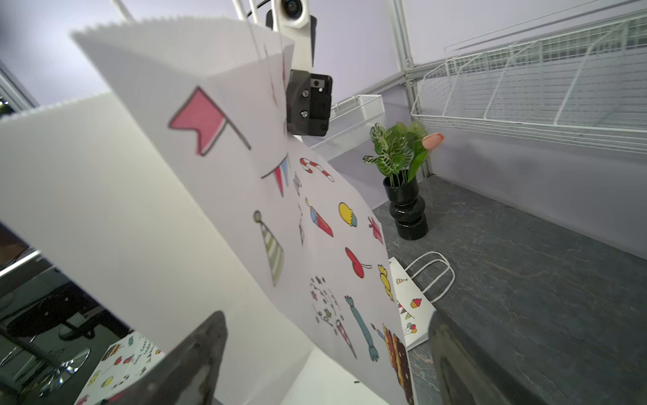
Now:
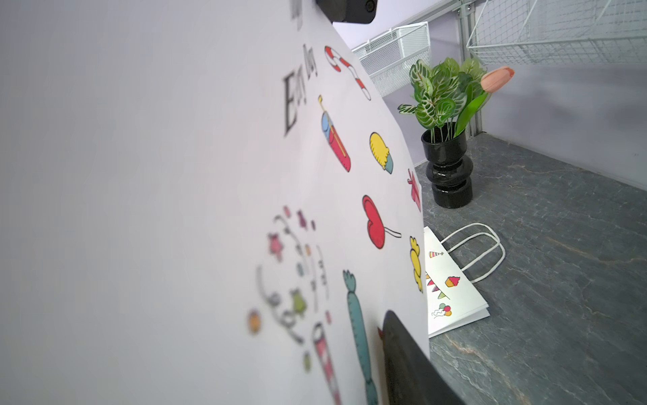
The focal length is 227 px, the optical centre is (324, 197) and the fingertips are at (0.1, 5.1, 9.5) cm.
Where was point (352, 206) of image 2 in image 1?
[339, 257]
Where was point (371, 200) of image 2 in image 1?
[349, 249]
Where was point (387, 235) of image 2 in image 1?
[363, 269]
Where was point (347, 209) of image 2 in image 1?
[336, 260]
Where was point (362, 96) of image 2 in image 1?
[328, 181]
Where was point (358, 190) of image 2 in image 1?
[340, 246]
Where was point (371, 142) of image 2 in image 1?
[339, 210]
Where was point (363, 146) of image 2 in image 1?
[336, 216]
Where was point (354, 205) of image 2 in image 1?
[340, 256]
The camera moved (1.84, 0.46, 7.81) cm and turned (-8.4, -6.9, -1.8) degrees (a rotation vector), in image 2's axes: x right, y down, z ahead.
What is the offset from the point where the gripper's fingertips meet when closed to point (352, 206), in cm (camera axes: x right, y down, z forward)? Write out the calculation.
In image 1: (339, 257)
Lens distortion: small, but non-square pixels can throw off triangulation
Estimated depth ≈ 11.0 cm
Right of the camera = (x - centre x) × depth / focal length = (352 - 324) × 11.0 / 227 = 1.4 cm
Down from the camera = (y - centre y) × depth / focal length = (206 - 197) × 11.0 / 227 = 0.4 cm
Offset = (right, down, depth) - fingertips = (1.4, 0.4, 11.0) - (0.1, 5.1, 9.5) = (1.3, -4.7, 1.5) cm
Would closing now pinch that exact spot? no
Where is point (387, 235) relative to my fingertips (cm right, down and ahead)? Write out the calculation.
In image 1: (363, 269)
Lens distortion: small
Corrected for the turn = (363, 269) rotated by (8.4, 6.9, 1.8) degrees = (388, 237)
Shift in y = 237 - 235 = 2 px, too small to triangulate
Estimated depth ≈ 13.3 cm
Right of the camera ≈ 3.6 cm
Down from the camera ≈ 2.1 cm
Offset = (right, down, depth) - fingertips = (3.6, 2.1, 13.3) - (0.1, 5.1, 9.5) = (3.5, -3.0, 3.8) cm
Would closing now pinch that exact spot? no
